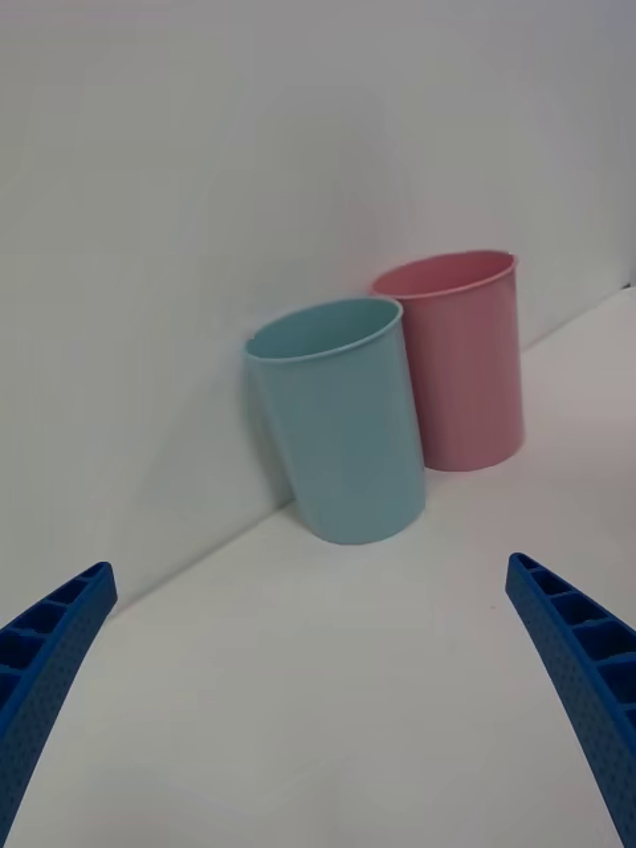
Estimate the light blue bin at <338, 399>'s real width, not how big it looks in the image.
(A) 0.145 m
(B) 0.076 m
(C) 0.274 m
A
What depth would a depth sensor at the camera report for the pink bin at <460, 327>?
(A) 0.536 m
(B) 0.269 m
A
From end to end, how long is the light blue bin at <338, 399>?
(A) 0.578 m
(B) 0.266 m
B
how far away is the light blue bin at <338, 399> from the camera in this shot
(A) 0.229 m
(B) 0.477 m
B
